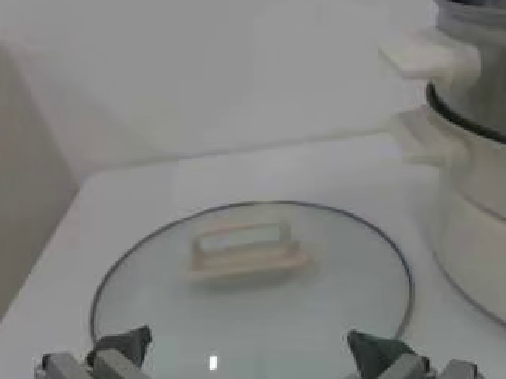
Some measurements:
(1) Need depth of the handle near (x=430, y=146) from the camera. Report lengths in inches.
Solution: 13.6 inches.
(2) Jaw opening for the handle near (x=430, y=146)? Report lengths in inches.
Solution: 1.3 inches
